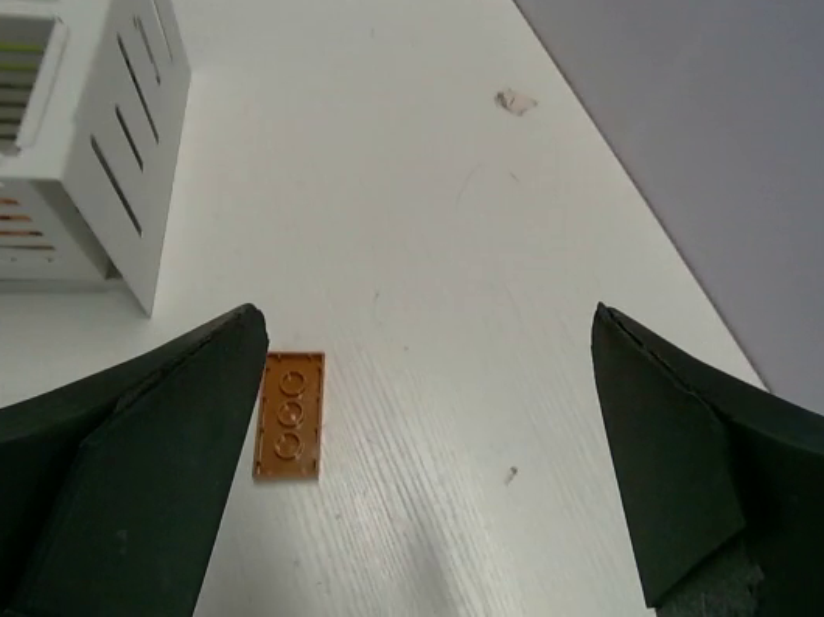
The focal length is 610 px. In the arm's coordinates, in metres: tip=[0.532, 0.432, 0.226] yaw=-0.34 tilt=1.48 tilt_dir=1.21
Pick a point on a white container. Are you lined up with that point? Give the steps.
White container: at (70, 58)
Where the gripper would land if it went straight down: (376, 493)
Offset right in the image: about -0.148 m
Offset up in the image: about 0.140 m
Image right, in the arm's axes = (cos(yaw), sin(yaw)) = (cos(-0.34), sin(-0.34)) = (0.943, -0.333)
Image up, in the arm's axes = (-sin(yaw), cos(yaw)) = (0.333, 0.943)
Move = offset right * image right + offset up * image up = -0.148 * (0.943, -0.333) + 0.140 * (0.333, 0.943) = (-0.093, 0.181) m
New position = tip + move = (0.532, 0.432) + (-0.093, 0.181) = (0.439, 0.613) m
Length of the move = sqrt((-0.093)^2 + 0.181^2) = 0.203 m
Lined up (within 0.02 m)? 0.203 >= 0.02, so no
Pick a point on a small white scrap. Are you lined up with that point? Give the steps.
Small white scrap: at (509, 100)
Where the gripper would land if it went straight down: (376, 493)
Offset right in the image: about 0.078 m
Offset up in the image: about 0.281 m
Image right, in the arm's axes = (cos(yaw), sin(yaw)) = (cos(-0.34), sin(-0.34)) = (0.943, -0.333)
Image up, in the arm's axes = (-sin(yaw), cos(yaw)) = (0.333, 0.943)
Move = offset right * image right + offset up * image up = 0.078 * (0.943, -0.333) + 0.281 * (0.333, 0.943) = (0.167, 0.239) m
New position = tip + move = (0.532, 0.432) + (0.167, 0.239) = (0.699, 0.671) m
Length of the move = sqrt(0.167^2 + 0.239^2) = 0.292 m
Lined up (within 0.02 m)? 0.292 >= 0.02, so no
